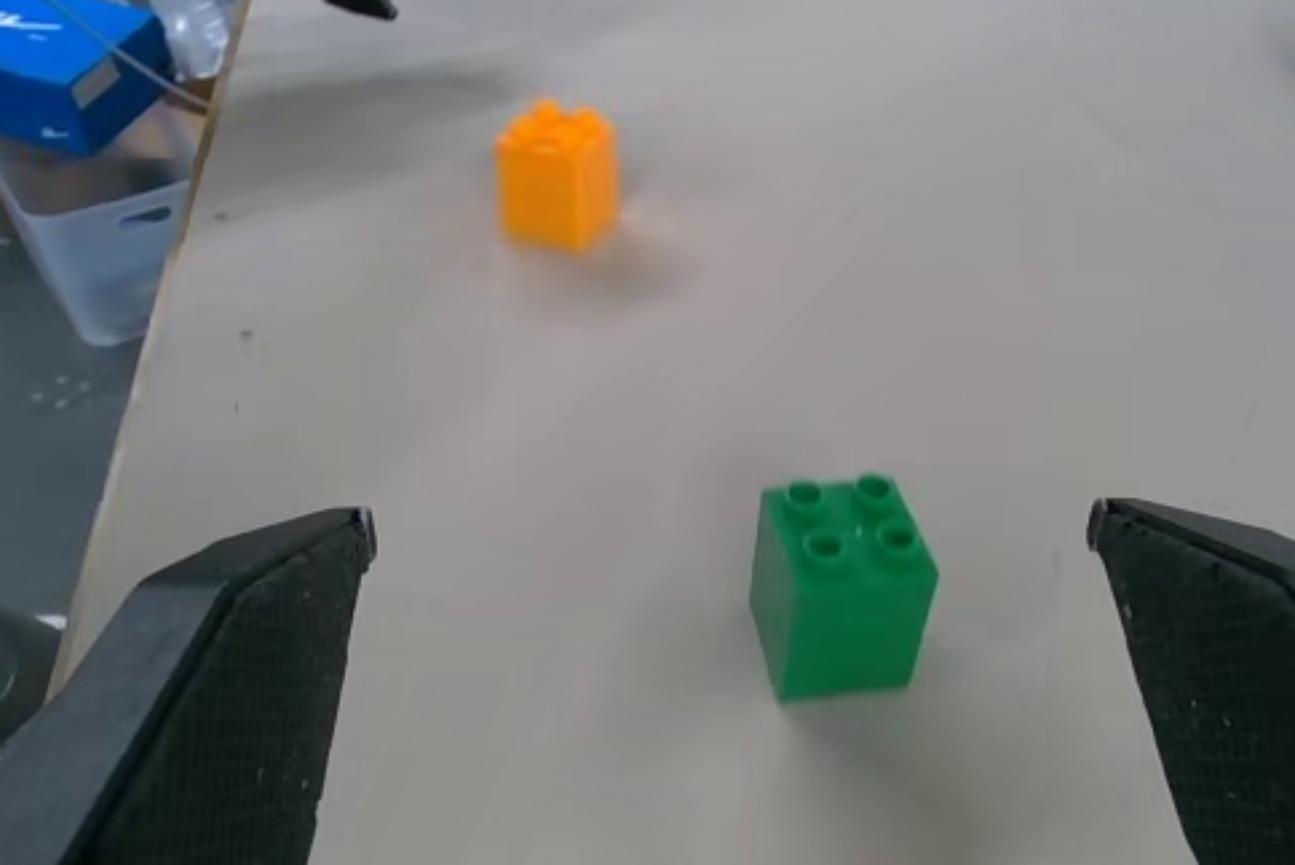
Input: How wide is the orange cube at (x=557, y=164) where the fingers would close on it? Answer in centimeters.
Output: Roughly 3.9 centimeters
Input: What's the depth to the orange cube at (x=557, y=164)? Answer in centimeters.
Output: Roughly 34.8 centimeters
